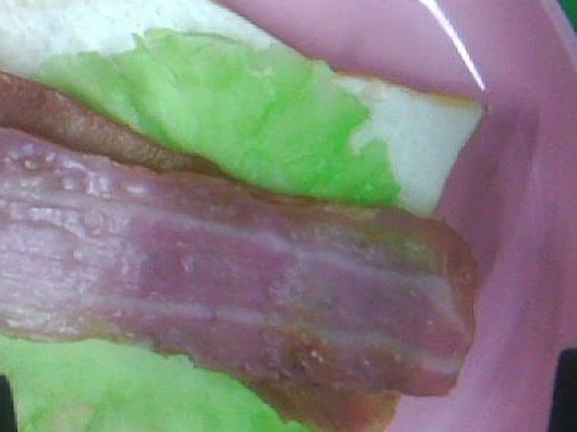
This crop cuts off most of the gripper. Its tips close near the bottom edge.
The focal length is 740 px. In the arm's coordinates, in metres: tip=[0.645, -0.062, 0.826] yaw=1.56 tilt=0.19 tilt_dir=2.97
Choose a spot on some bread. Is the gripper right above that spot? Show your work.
Bread: at (31, 0)
Spot straight below the gripper: (258, 317)
Offset right in the image ≈ -0.053 m
Offset up in the image ≈ 0.072 m
Image right, in the arm's axes = (cos(yaw), sin(yaw)) = (cos(1.56), sin(1.56)) = (0.011, 1.000)
Image up, in the arm's axes = (-sin(yaw), cos(yaw)) = (-1.000, 0.011)
Move = offset right * image right + offset up * image up = -0.053 * (0.011, 1.000) + 0.072 * (-1.000, 0.011) = (-0.073, -0.052) m
Goal = tip + move = (0.645, -0.062) + (-0.073, -0.052) = (0.572, -0.114) m
Length of the move = sqrt((-0.073)^2 + (-0.052)^2) = 0.090 m
Lined up (within 0.02 m)? 0.090 >= 0.02, so no
